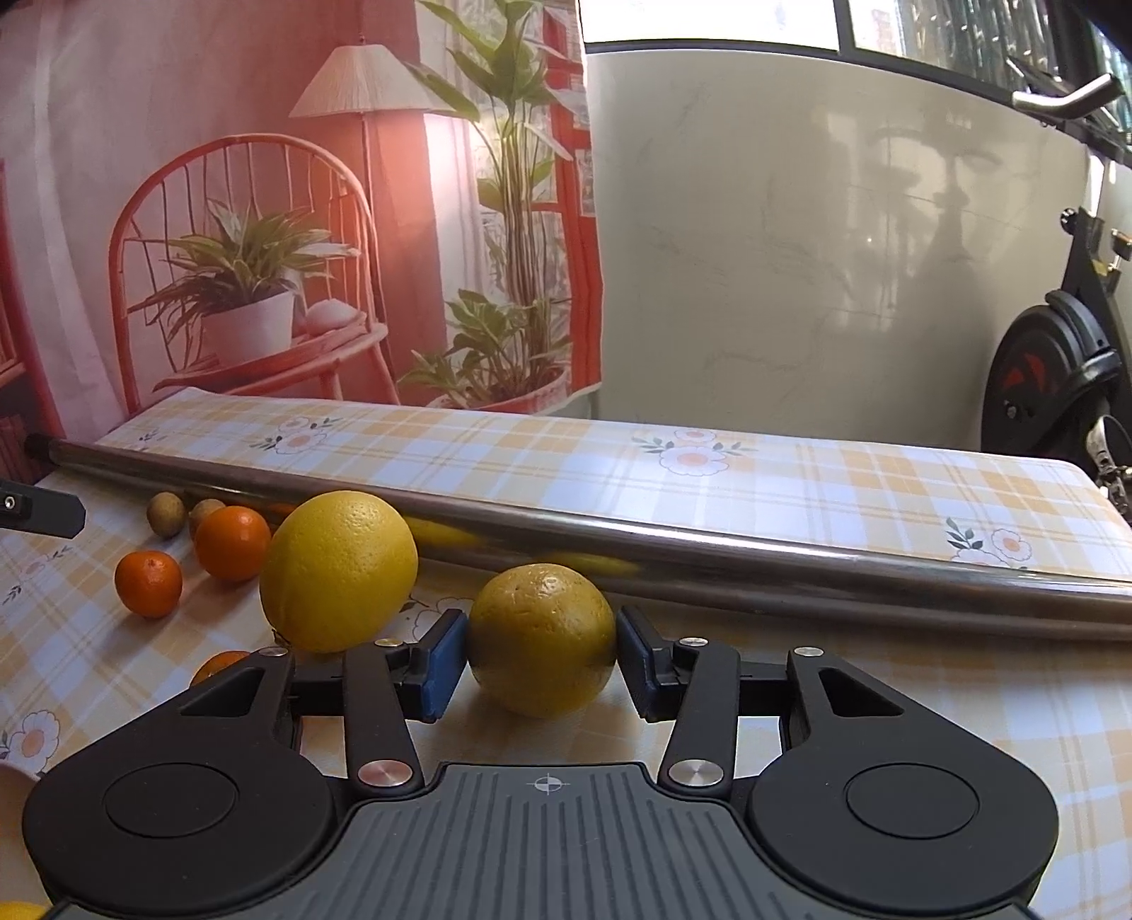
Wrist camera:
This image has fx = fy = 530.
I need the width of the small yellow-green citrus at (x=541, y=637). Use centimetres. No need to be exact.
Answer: approx. 4 centimetres
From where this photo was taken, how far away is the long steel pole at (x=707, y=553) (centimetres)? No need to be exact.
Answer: approx. 18 centimetres
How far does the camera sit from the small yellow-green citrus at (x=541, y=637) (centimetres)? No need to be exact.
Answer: approx. 12 centimetres
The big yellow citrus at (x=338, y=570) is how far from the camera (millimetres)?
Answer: approx. 162 millimetres
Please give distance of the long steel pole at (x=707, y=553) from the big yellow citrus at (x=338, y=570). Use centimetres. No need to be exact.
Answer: approx. 12 centimetres
